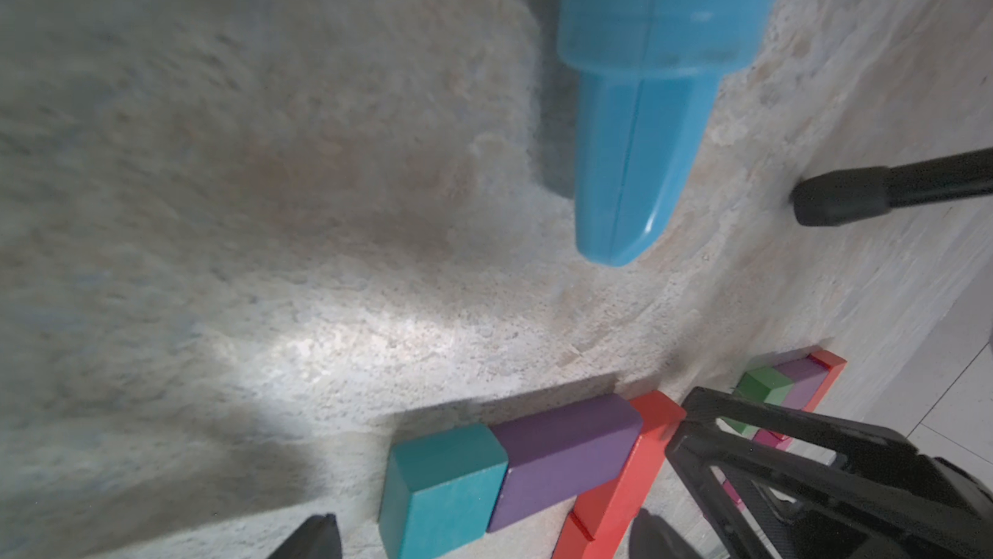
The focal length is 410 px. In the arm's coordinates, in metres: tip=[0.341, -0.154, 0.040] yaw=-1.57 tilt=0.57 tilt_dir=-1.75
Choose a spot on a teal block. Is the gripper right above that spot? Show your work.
Teal block: pixel (444, 497)
Going straight down, the gripper lands at: (464, 487)
Gap right in the picture ≈ -0.005 m
Gap up in the picture ≈ 0.000 m
Picture right, in the arm's axes = (cos(yaw), sin(yaw)) = (cos(-1.57), sin(-1.57)) = (0.001, -1.000)
Picture up, in the arm's axes = (-sin(yaw), cos(yaw)) = (1.000, 0.001)
Move = gap right × picture right + gap up × picture up = -0.005 × (0.001, -1.000) + 0.000 × (1.000, 0.001) = (0.000, 0.005) m
Target = tip + move = (0.341, -0.154) + (0.000, 0.005) = (0.341, -0.149) m
Length of the move = √(0.000² + 0.005²) = 0.005 m
Lined up (within 0.02 m)? 0.005 < 0.02, so yes
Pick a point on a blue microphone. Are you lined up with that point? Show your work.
Blue microphone: pixel (640, 135)
Going straight down, the gripper lands at: (464, 487)
Gap right in the picture ≈ 0.031 m
Gap up in the picture ≈ 0.078 m
Picture right, in the arm's axes = (cos(yaw), sin(yaw)) = (cos(-1.57), sin(-1.57)) = (0.001, -1.000)
Picture up, in the arm's axes = (-sin(yaw), cos(yaw)) = (1.000, 0.001)
Move = gap right × picture right + gap up × picture up = 0.031 × (0.001, -1.000) + 0.078 × (1.000, 0.001) = (0.078, -0.031) m
Target = tip + move = (0.341, -0.154) + (0.078, -0.031) = (0.419, -0.185) m
Length of the move = √(0.078² + (-0.031)²) = 0.084 m
Lined up (within 0.02 m)? 0.084 ≥ 0.02, so no
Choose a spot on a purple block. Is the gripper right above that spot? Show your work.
Purple block: pixel (563, 452)
Going straight down, the gripper lands at: (464, 487)
Gap right in the picture ≈ 0.033 m
Gap up in the picture ≈ -0.008 m (measured parallel to the ground, though from here the point appears above the landing spot)
Picture right, in the arm's axes = (cos(yaw), sin(yaw)) = (cos(-1.57), sin(-1.57)) = (0.001, -1.000)
Picture up, in the arm's axes = (-sin(yaw), cos(yaw)) = (1.000, 0.001)
Move = gap right × picture right + gap up × picture up = 0.033 × (0.001, -1.000) + (-0.008) × (1.000, 0.001) = (-0.008, -0.033) m
Target = tip + move = (0.341, -0.154) + (-0.008, -0.033) = (0.333, -0.187) m
Length of the move = √((-0.008)² + (-0.033)²) = 0.034 m
Lined up (within 0.02 m)? 0.034 ≥ 0.02, so no
